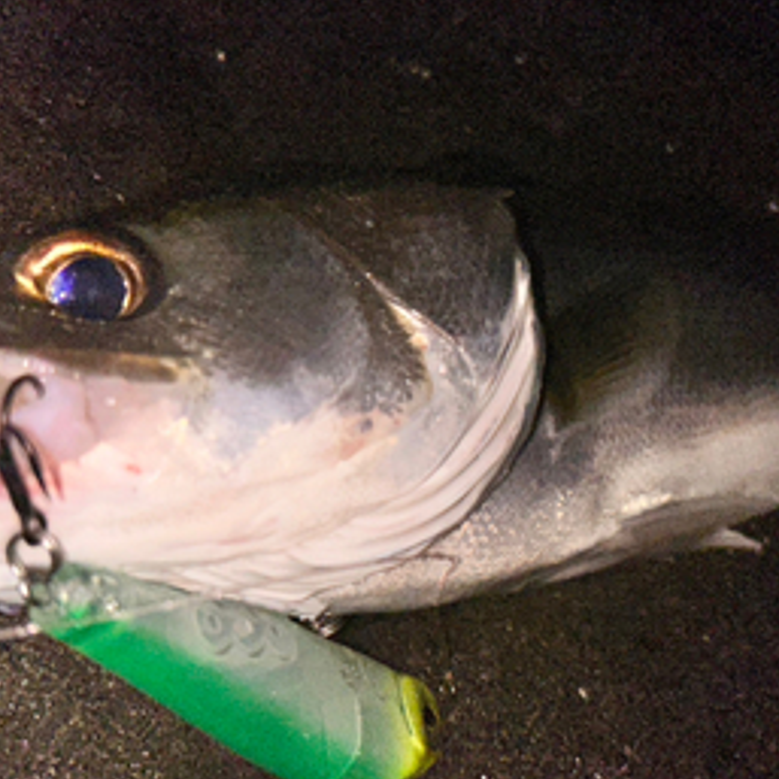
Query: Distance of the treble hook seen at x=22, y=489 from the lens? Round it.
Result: 15 centimetres.
